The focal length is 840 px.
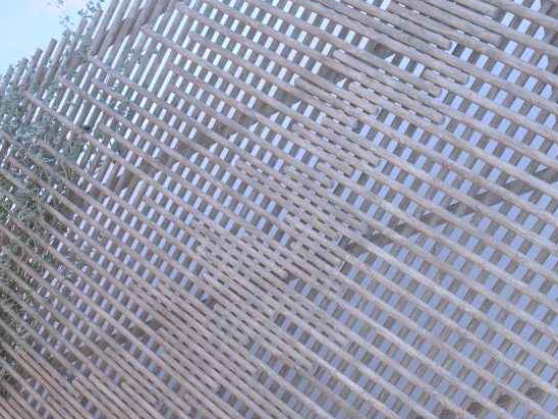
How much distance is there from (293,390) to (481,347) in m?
0.80

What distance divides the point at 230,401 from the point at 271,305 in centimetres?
44

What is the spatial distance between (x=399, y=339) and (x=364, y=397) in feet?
0.83

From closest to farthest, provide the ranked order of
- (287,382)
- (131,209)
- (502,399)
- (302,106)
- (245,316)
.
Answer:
(502,399)
(287,382)
(245,316)
(302,106)
(131,209)

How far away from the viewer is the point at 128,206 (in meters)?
4.39

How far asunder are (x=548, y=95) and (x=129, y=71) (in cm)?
204

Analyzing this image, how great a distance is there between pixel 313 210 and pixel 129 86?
1.35 meters

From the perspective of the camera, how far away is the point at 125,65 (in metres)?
4.84

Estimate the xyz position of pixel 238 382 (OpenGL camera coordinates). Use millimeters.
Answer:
(-178, -684, -3645)

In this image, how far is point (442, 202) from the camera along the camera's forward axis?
3.50 m

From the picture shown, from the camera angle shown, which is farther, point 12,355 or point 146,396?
point 12,355

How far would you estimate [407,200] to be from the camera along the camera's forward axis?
11.8 feet

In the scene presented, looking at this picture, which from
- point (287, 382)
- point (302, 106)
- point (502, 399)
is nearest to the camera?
point (502, 399)

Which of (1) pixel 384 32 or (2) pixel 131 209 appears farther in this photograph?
(2) pixel 131 209

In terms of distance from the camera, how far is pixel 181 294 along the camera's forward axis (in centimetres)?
401

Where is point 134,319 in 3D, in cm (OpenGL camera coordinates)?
(-68, -48, -412)

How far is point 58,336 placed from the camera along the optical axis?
437 cm

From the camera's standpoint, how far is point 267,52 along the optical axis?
4206 mm

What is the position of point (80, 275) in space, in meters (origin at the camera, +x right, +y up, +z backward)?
(-0.98, -0.31, -4.42)

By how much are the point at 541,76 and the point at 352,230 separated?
84cm

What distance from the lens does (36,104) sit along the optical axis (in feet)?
16.5

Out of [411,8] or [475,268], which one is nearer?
[411,8]

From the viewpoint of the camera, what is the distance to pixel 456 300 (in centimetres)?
323
